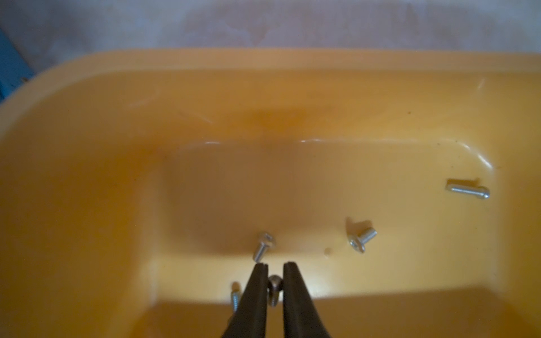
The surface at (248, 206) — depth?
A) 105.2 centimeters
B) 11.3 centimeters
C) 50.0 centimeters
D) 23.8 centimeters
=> B)
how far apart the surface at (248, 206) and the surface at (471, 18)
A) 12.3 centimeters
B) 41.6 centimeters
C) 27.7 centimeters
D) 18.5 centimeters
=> D)
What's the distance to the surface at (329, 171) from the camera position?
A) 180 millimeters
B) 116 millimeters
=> B)
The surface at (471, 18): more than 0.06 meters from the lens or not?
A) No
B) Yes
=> B)
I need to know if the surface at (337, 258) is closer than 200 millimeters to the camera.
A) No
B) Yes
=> B)
